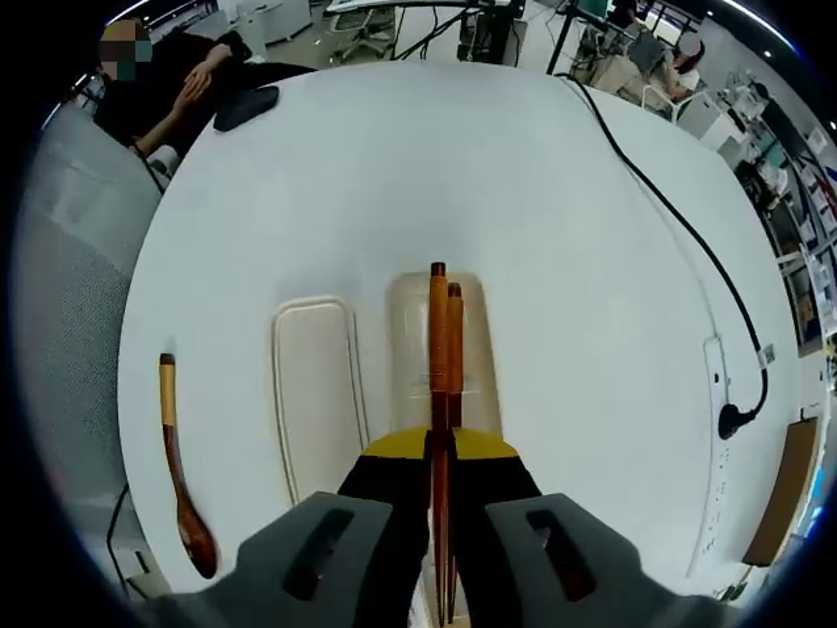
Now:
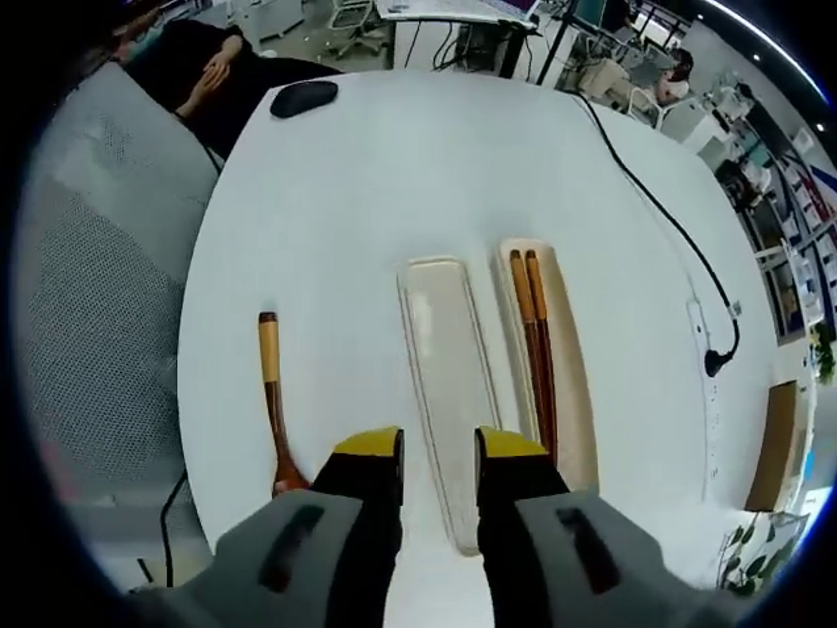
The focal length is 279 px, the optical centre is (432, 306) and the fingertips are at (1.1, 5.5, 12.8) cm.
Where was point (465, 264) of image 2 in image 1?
[353, 308]
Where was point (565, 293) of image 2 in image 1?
[490, 345]
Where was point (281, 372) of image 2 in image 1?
[176, 417]
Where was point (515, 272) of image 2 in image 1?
[433, 313]
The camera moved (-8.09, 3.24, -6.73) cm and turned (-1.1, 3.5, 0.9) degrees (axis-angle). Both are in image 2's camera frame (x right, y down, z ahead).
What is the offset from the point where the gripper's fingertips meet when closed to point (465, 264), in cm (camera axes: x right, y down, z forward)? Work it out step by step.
Same point in image 1: (353, 308)
Lens distortion: small
Corrected for the turn = (353, 308) rotated by (1.1, -3.5, -0.9) degrees = (334, 304)
Shift in x = 334 - 465 = -131 px
Pixels from centre = 334 - 432 = -98 px
Depth = (focal length * move right - pixels from centre * move ahead) / shift = (279 * (-8.09) - (-98) * (-6.73)) / (-131) = (-2257.11 - 659.54) / (-131) = -2916.65 / (-131) = 22.3 cm
Right of the camera = (x - centre x) * depth / focal length = (465 - 432) * 22.3 / 279 = 2.6 cm
Down from the camera = (y - centre y) * depth / focal length = (264 - 306) * 22.3 / 279 = -3.4 cm
From the fingertips = (right, down, depth) - fingertips = (2.6, -3.4, 22.3) - (1.1, 5.5, 12.8) = (1.5, -8.9, 9.5) cm
Between the fingers? no
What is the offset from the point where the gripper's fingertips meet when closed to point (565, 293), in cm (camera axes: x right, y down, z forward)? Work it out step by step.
Same point in image 1: (490, 345)
Lens distortion: too large to triangulate
Depth ~ 20.5 cm
Right of the camera ~ 10.6 cm
Down from the camera ~ -1.0 cm
From the fingertips = (right, down, depth) - fingertips = (10.6, -1.0, 20.5) - (1.1, 5.5, 12.8) = (9.5, -6.5, 7.7) cm
Between the fingers? no
